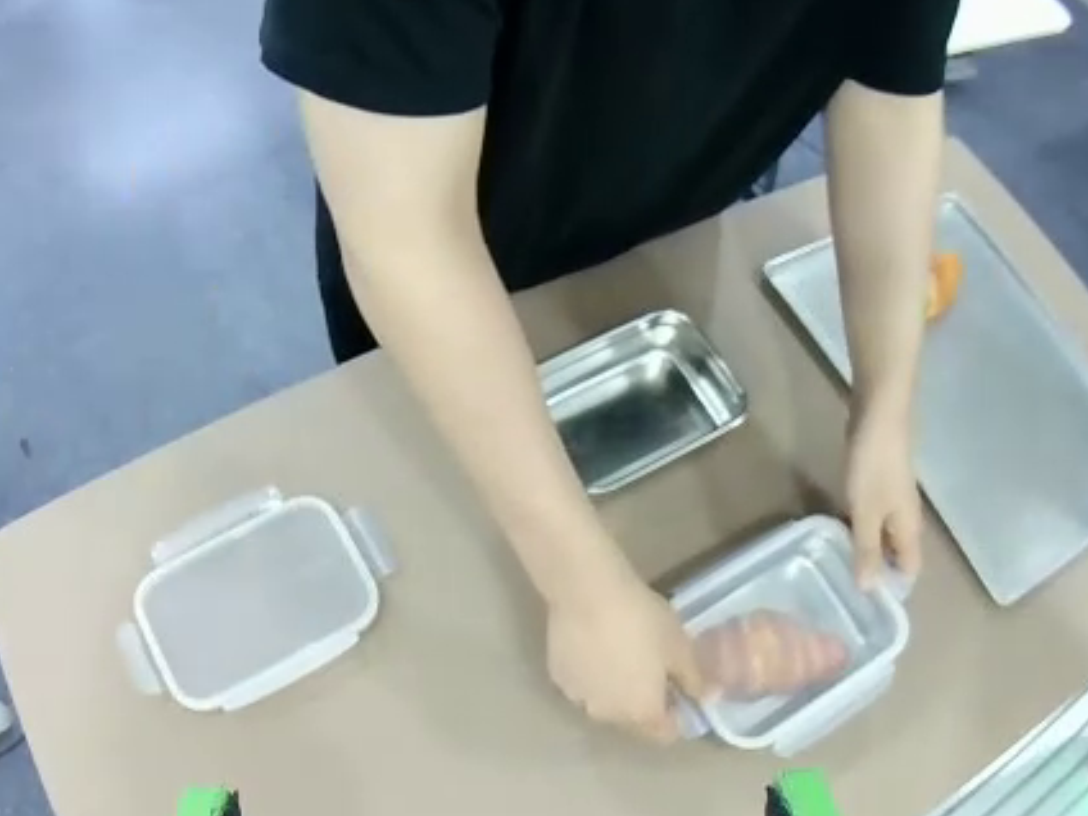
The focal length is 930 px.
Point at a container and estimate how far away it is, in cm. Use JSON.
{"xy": [257, 594], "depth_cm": 74.2}
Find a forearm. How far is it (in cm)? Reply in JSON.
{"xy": [884, 139], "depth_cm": 63.5}
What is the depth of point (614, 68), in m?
0.544
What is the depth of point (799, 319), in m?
0.865
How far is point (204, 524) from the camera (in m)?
0.759
